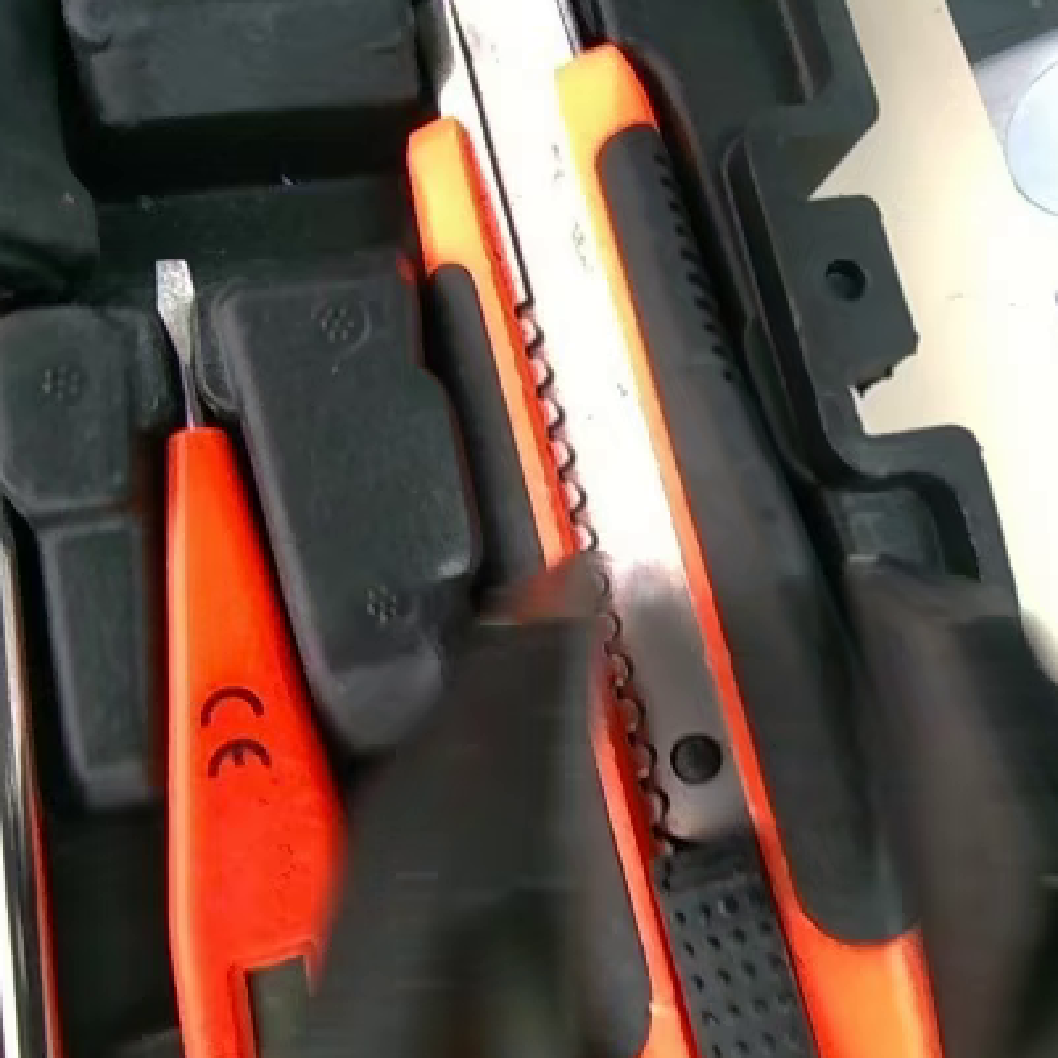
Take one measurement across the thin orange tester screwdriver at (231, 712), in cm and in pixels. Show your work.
Real size ≈ 1.2 cm
Opposite edges: (169, 714), (308, 711)
Size in the image = √((308 - 169)² + (714 - 711)²) = 139 px
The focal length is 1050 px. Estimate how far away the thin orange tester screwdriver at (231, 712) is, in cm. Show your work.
Depth = focal length · real size / size in the image = 1050 · 1.2 / 139 = 9.1 cm
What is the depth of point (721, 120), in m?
0.118
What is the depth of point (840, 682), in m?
0.106
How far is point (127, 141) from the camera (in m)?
0.112
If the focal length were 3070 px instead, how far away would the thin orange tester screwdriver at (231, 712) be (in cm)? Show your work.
Depth = focal length · real size / size in the image = 3070 · 1.2 / 139 = 26.5 cm
